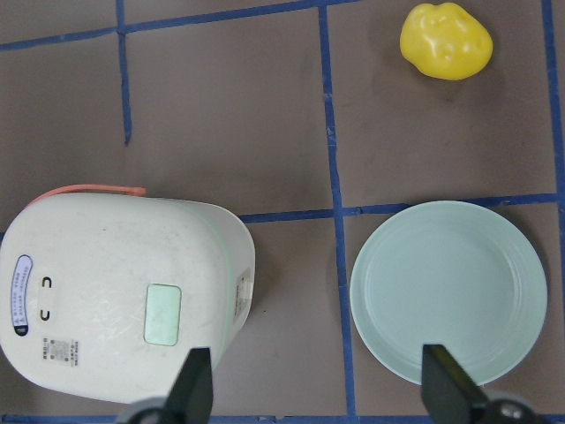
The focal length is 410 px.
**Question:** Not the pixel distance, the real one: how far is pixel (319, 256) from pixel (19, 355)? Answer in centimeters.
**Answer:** 29.9 centimeters

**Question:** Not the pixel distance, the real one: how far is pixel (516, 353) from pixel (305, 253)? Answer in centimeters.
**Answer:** 25.0 centimeters

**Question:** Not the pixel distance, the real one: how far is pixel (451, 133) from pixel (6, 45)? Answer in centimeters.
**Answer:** 56.2 centimeters

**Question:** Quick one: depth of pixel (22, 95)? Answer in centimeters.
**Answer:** 51.8 centimeters

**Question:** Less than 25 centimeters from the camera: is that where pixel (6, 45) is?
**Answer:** no

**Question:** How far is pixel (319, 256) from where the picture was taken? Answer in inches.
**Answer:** 18.7 inches

